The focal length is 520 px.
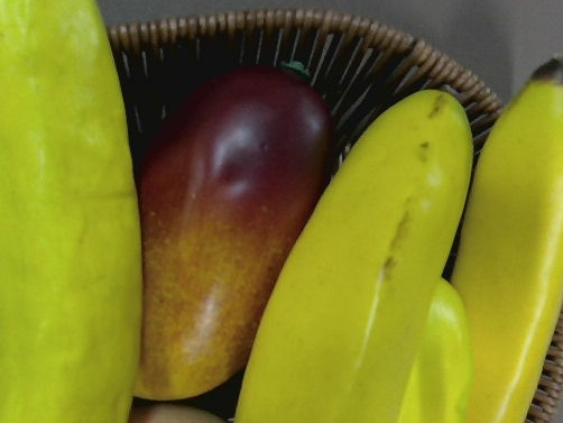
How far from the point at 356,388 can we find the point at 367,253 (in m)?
0.04

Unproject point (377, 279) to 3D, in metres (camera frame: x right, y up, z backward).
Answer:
(0.025, -0.018, -0.135)

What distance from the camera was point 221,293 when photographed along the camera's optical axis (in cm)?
15.6

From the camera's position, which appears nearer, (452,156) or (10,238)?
(10,238)

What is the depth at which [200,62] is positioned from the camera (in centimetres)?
17.3

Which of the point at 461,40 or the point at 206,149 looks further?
the point at 461,40

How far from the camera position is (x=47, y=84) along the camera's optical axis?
4.94 inches

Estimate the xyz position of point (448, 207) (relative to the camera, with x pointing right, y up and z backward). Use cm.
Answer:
(4.8, 0.1, -15.0)

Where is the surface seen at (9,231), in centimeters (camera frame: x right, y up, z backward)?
(-7.2, -0.5, -13.3)

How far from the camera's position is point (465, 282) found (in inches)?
6.85

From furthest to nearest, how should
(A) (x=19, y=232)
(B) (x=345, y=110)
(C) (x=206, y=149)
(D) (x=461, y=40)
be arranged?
(D) (x=461, y=40)
(B) (x=345, y=110)
(C) (x=206, y=149)
(A) (x=19, y=232)

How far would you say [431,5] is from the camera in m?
0.22

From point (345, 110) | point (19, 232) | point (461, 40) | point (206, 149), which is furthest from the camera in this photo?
point (461, 40)

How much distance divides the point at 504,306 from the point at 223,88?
11.4cm

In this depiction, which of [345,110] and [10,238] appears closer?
[10,238]

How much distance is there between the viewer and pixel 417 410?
16.7cm

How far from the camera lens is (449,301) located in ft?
0.56

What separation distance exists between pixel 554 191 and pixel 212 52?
114mm

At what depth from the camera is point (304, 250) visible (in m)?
0.15

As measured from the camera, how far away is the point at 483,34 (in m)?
0.23

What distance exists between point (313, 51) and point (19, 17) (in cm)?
9.2

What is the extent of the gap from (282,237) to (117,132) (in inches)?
2.22

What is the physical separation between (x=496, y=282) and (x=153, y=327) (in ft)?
0.36
